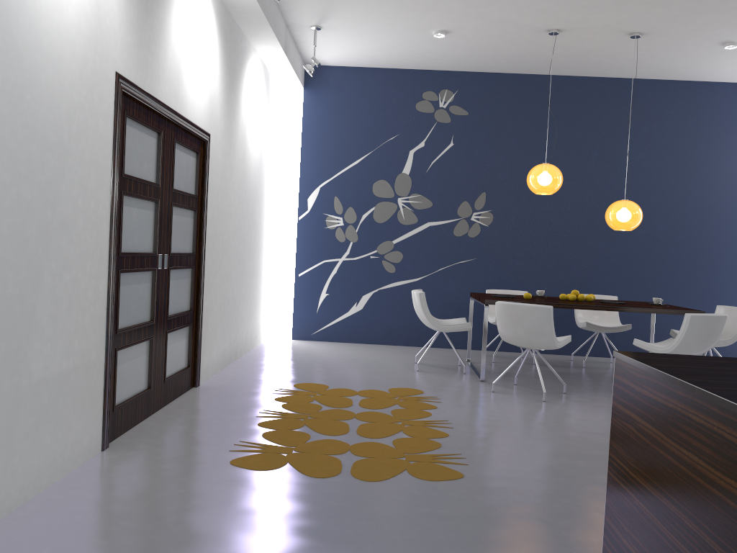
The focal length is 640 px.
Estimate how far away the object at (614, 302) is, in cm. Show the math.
Opposite edges: (600, 301), (624, 302)
Actual span ≈ 24.9 cm
Span in pixels = sqrt((624 - 600)^2 + (302 - 301)^2) = 24 px
Depth = focal length * actual span / span in pixels = 640 * 24.9 / 24 = 664.0 cm
